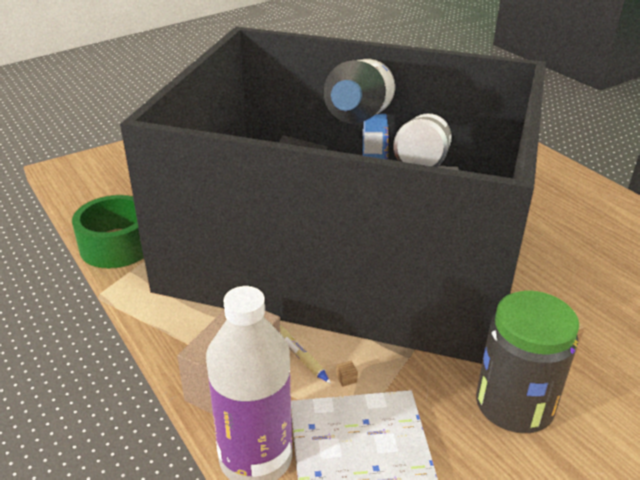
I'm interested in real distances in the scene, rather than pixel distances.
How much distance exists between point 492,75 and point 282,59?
272mm

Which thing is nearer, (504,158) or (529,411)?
(529,411)

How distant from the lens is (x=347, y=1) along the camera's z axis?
14.146ft

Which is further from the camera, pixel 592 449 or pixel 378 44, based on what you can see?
pixel 378 44

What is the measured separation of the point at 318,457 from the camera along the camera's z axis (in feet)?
2.03

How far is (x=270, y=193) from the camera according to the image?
26.67 inches

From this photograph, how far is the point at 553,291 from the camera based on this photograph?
0.82 meters

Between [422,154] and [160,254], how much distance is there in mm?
311

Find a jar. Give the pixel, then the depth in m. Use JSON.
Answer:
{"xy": [527, 361], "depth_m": 0.594}

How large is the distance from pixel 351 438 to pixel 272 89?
50.3 centimetres

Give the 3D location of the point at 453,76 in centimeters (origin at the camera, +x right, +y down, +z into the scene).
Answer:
(16.6, -20.4, 85.6)

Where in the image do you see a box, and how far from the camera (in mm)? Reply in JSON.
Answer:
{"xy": [376, 137], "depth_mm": 817}

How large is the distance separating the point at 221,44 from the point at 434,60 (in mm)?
266

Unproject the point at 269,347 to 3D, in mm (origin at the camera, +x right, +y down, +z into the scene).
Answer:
(-39, 83, 532)

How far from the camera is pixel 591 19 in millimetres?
3161

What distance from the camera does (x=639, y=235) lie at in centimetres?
91.8

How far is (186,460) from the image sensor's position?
157.1 cm

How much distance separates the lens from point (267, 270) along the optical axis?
2.419ft

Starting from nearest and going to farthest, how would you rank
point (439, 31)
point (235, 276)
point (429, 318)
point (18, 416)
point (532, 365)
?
point (532, 365) → point (429, 318) → point (235, 276) → point (18, 416) → point (439, 31)
